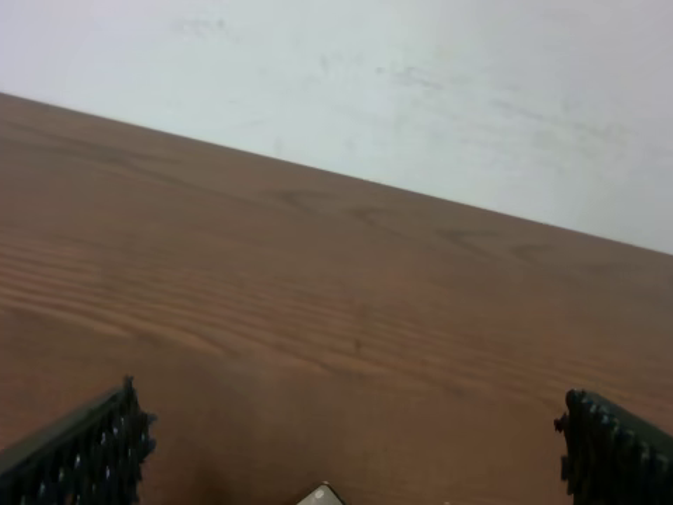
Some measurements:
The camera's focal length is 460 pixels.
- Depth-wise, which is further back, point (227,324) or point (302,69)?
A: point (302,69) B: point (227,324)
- A
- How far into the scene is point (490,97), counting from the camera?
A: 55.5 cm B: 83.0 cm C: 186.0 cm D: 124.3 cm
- A
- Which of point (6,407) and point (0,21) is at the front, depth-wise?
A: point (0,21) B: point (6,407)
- B
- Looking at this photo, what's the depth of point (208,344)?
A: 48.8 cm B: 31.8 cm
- B
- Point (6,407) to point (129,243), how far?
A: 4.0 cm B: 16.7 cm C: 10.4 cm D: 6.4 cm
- B
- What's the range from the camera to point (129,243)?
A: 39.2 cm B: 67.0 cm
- A
